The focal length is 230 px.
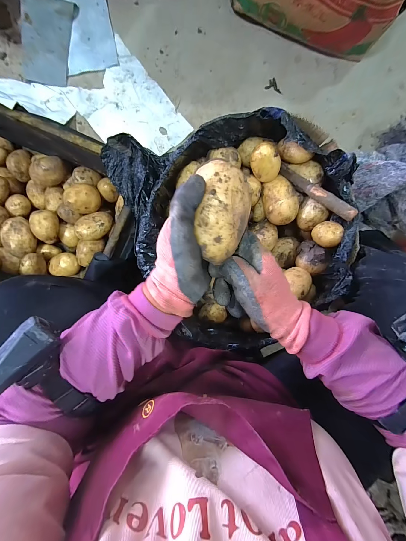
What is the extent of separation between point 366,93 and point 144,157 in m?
0.743

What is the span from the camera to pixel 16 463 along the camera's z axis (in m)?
0.179

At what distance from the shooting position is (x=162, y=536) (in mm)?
156

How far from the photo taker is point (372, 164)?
1.541 feet

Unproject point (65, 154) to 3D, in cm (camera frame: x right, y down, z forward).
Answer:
(-35.6, -30.1, 58.4)

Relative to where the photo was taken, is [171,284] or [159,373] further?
[159,373]

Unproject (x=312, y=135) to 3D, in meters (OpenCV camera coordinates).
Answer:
(0.216, -0.265, 0.444)

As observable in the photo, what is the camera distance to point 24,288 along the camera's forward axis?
28.9cm

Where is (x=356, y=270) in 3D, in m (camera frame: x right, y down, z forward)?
(0.298, 0.001, 0.437)

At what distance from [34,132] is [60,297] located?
1.382 feet

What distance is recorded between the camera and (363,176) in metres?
0.486

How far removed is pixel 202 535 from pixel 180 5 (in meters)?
1.145

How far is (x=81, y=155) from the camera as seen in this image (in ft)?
1.882

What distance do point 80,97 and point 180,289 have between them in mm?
782

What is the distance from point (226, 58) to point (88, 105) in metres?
0.450

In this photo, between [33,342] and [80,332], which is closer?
[33,342]

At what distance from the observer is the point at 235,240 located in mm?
251

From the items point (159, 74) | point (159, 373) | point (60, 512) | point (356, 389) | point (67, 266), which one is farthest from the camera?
point (159, 74)

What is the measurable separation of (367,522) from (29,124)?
75.4 cm

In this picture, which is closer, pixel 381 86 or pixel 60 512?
pixel 60 512

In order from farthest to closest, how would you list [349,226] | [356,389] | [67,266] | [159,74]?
[159,74] > [67,266] > [349,226] > [356,389]

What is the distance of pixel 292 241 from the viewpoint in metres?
0.529

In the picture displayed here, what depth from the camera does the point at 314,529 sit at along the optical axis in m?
0.160
